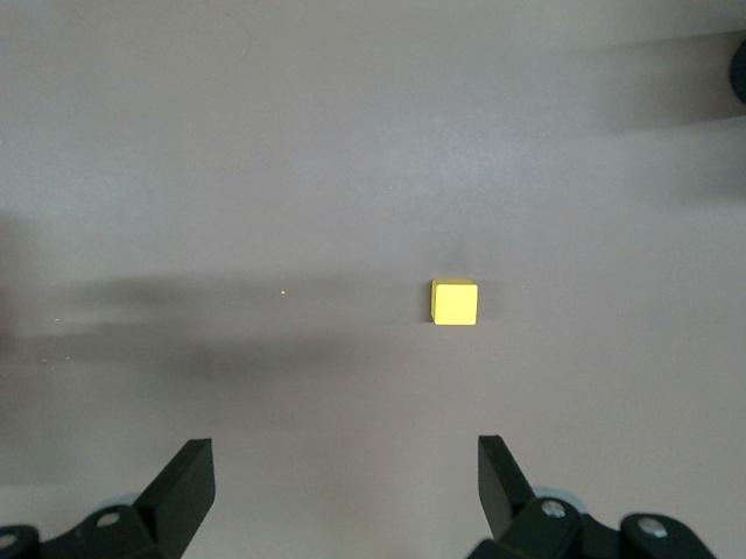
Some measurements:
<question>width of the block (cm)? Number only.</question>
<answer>5.5</answer>
